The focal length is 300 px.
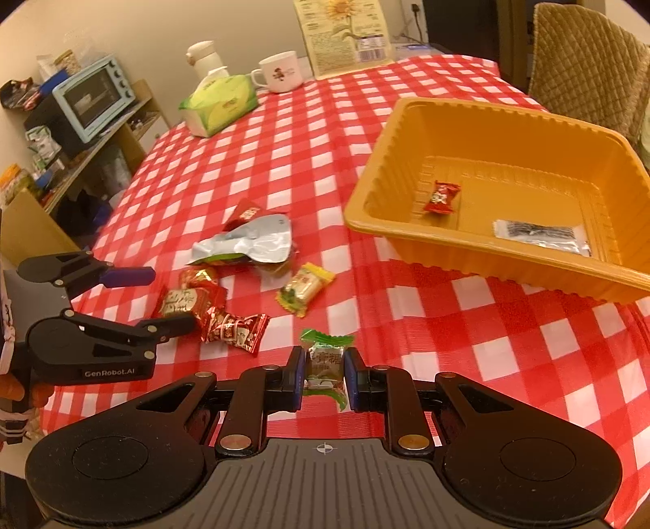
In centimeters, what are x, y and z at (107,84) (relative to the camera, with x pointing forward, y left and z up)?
(87.7, 96.9, 87.9)

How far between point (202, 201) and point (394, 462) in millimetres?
397

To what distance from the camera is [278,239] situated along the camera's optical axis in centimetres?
26.3

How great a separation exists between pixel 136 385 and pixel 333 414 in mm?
186

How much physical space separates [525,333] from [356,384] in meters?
0.154

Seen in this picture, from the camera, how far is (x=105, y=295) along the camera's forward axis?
32.3 centimetres

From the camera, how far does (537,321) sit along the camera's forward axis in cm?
18.1

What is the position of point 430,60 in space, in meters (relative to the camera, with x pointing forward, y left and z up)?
(0.525, -0.239, 0.503)

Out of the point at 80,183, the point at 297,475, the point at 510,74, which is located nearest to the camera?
the point at 297,475

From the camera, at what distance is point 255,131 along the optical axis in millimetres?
471

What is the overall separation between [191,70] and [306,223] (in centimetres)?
132.8

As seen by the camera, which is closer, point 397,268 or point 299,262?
point 397,268

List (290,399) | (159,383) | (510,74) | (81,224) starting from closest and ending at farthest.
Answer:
(290,399)
(159,383)
(81,224)
(510,74)

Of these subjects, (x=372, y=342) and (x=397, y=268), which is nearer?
(x=372, y=342)

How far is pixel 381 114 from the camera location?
1.311ft

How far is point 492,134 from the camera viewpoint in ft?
0.860

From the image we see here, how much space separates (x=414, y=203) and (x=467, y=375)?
167 mm

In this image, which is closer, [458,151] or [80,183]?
[458,151]

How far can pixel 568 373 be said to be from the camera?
5.99 inches

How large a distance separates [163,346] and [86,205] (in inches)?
45.46

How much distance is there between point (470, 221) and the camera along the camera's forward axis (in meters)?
0.247

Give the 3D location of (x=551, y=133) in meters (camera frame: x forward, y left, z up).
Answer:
(0.225, -0.239, 0.156)

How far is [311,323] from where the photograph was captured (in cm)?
22.9
